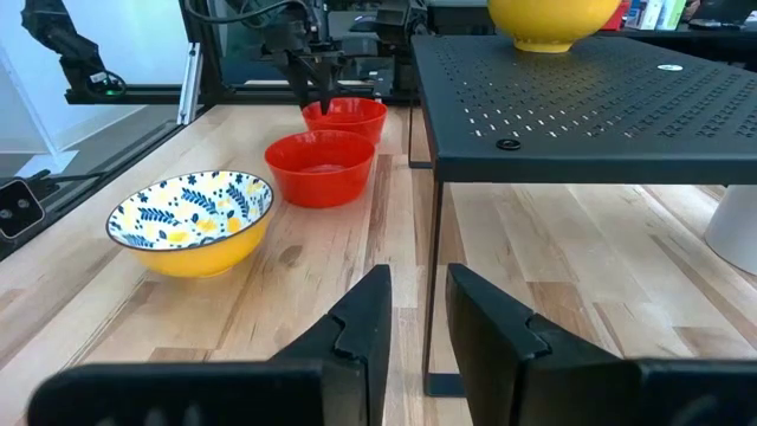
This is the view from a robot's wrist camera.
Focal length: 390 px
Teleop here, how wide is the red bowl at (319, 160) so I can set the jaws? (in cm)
Roughly 9.8 centimetres
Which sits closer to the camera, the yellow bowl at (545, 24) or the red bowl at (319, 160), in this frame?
The yellow bowl
